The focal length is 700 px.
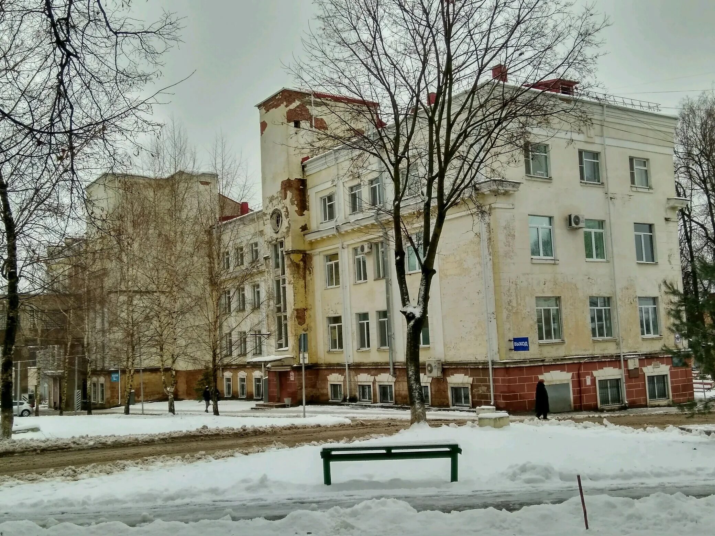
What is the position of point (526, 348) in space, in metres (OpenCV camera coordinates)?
(6.63, 3.16, 27.34)

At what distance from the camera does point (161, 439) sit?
19594 mm

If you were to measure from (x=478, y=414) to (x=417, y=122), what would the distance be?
54.7ft

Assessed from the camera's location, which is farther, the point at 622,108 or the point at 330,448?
the point at 622,108

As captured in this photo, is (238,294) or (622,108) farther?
(238,294)

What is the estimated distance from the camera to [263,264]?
4034 centimetres

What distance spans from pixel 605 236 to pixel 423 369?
10.1 meters

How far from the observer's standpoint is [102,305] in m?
33.9

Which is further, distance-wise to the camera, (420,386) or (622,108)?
(622,108)

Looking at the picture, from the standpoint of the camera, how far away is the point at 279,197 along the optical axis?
38.7 metres

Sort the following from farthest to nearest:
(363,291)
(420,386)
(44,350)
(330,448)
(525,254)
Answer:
(44,350), (363,291), (525,254), (420,386), (330,448)

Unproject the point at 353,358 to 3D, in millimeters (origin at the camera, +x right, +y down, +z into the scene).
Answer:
(-184, 4605, 35562)

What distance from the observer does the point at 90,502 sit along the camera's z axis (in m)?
10.1

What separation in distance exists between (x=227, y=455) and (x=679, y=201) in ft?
90.3

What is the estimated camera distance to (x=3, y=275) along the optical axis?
1808cm

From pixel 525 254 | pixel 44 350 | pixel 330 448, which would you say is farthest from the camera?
pixel 44 350

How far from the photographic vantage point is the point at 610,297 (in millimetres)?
30953

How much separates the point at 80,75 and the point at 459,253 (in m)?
22.1

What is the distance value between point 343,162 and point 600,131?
40.7 ft

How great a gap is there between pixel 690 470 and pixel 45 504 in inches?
387

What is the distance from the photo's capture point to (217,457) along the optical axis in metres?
14.1

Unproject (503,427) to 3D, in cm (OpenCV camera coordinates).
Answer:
(319, 348, 1521)

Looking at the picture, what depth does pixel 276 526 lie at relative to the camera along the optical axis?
7.96 m
